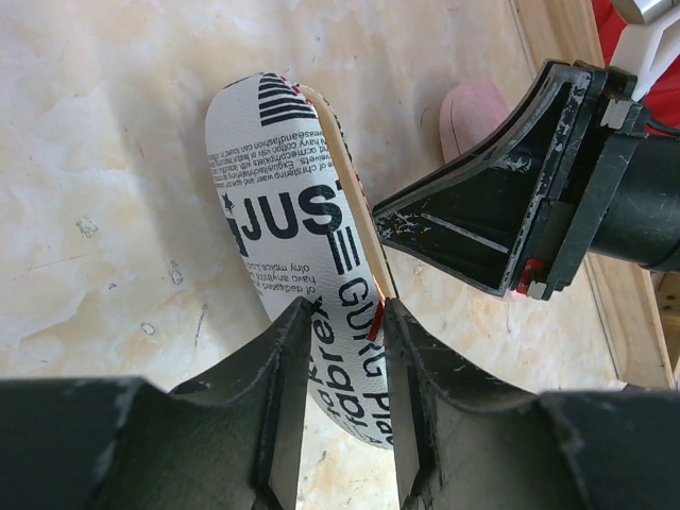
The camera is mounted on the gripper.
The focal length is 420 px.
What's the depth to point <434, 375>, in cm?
That's 8.0 cm.
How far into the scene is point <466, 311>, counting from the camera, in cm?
Close to 30.9 cm.
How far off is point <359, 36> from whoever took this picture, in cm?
Around 23.8 cm.
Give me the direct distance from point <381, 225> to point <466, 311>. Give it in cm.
~12.8 cm
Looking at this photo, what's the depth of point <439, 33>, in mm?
Looks like 282 mm.
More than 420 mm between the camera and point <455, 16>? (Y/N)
N
